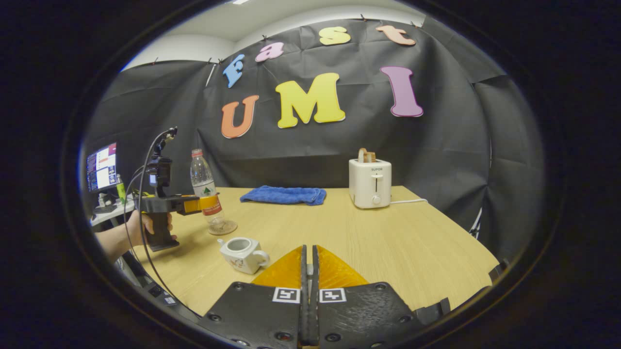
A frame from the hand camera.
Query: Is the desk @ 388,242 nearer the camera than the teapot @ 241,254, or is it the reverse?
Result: The teapot is the nearer one.
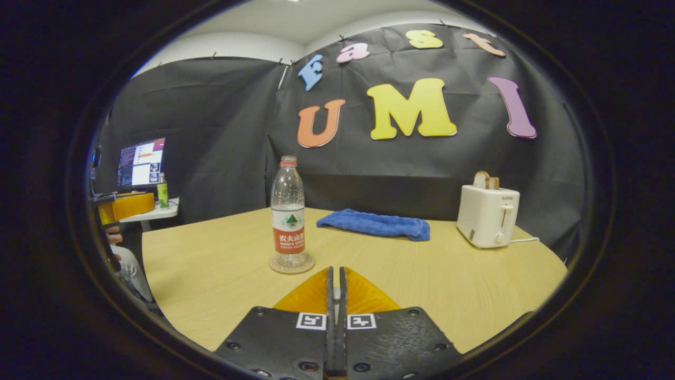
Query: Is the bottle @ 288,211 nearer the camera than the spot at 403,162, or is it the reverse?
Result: The bottle @ 288,211 is the nearer one.
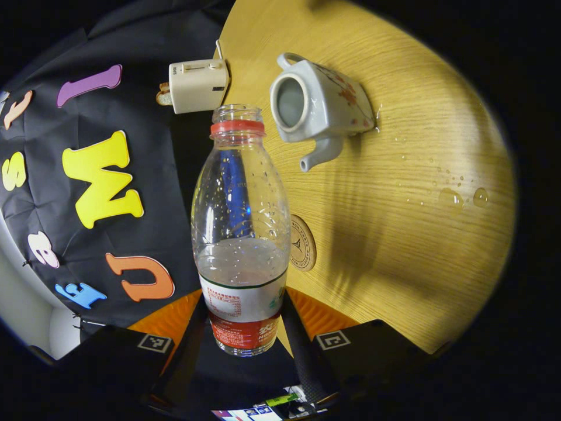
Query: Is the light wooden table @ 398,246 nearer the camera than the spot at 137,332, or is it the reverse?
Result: The spot at 137,332 is the nearer one.
